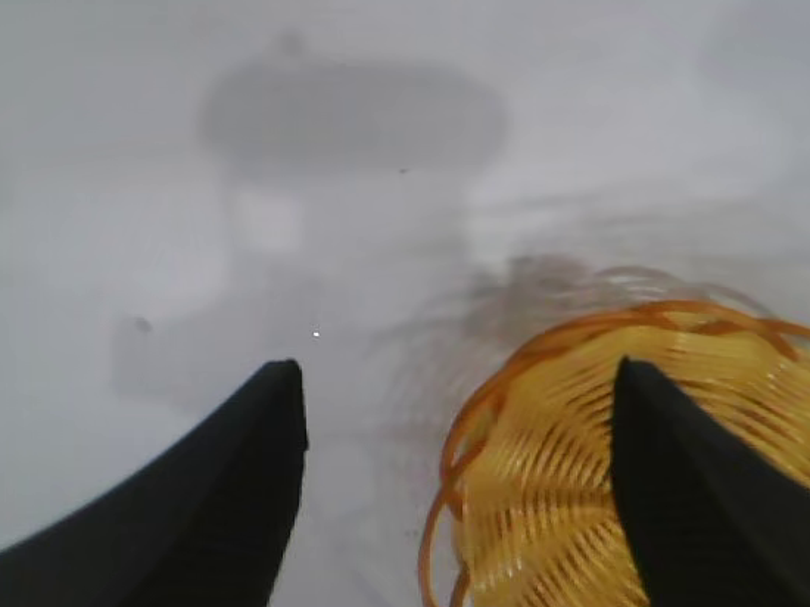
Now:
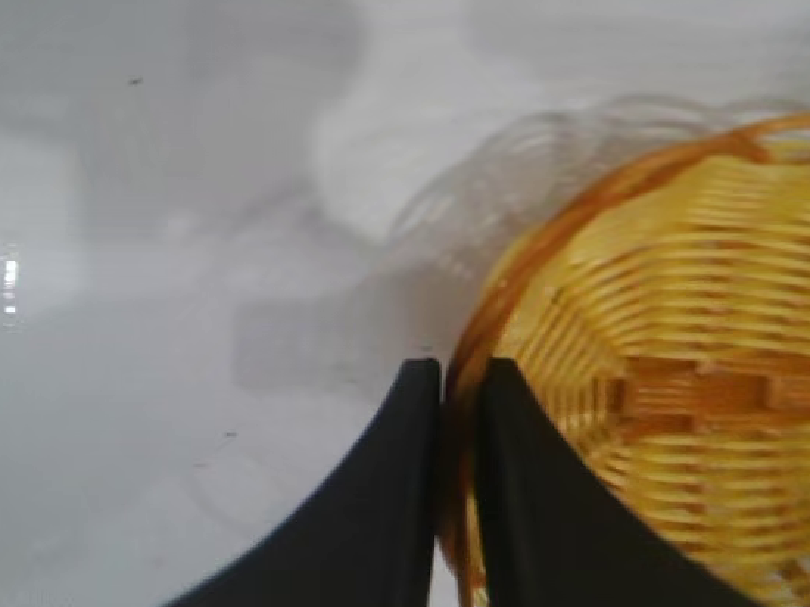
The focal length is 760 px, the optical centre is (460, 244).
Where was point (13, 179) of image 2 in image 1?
[330, 245]
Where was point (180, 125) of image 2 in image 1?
[443, 203]
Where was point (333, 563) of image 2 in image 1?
on the gripper
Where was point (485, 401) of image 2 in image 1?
on the gripper
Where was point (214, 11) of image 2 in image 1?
[468, 118]
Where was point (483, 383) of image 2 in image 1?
on the gripper
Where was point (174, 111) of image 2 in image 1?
[439, 193]
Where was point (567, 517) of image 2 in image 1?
on the gripper
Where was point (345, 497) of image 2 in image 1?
on the gripper
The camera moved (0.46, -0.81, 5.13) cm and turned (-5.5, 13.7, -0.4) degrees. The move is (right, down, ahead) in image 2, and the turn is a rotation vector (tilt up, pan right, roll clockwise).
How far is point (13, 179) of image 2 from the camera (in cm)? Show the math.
Match in image 1: (330, 245)
Lens distortion: small
Corrected for the turn = (330, 245) rotated by (5.5, -13.7, 0.4) degrees = (130, 167)
Parallax in x = 130 − 13 = 117 px
Pixels from centre = 130 − 460 = -330 px
Depth = (focal length × move right − pixels from centre × move ahead) ÷ parallax = (760 × 0.46 − (-330) × 5.13) ÷ 117 = (349.6 − (-1692.9)) ÷ 117 = 2042.5 ÷ 117 = 17.5 cm
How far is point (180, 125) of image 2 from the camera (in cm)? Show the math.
Match in image 1: (443, 203)
Lens distortion: small
Corrected for the turn = (443, 203) rotated by (5.5, -13.7, 0.4) degrees = (256, 125)
Parallax in x = 256 − 180 = 76 px
Pixels from centre = 256 − 460 = -204 px
Depth = (focal length × move right − pixels from centre × move ahead) ÷ parallax = (760 × 0.46 − (-204) × 5.13) ÷ 76 = (349.6 − (-1046.52)) ÷ 76 = 1396.12 ÷ 76 = 18.4 cm
